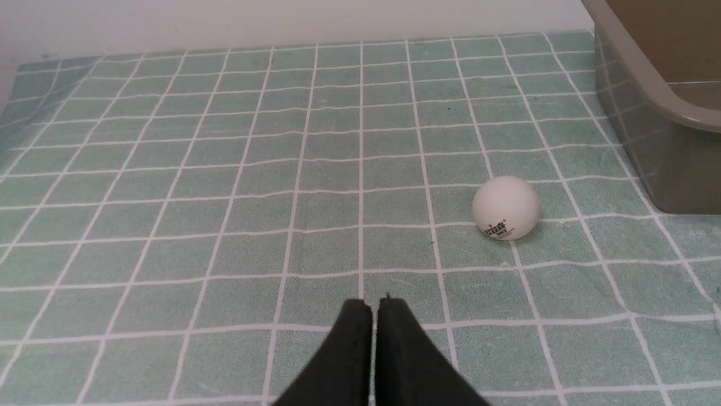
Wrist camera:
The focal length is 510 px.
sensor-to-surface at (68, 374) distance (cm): 26.4
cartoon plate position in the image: No cartoon plate visible.
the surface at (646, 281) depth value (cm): 29.0
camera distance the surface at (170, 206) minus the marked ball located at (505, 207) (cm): 5.9
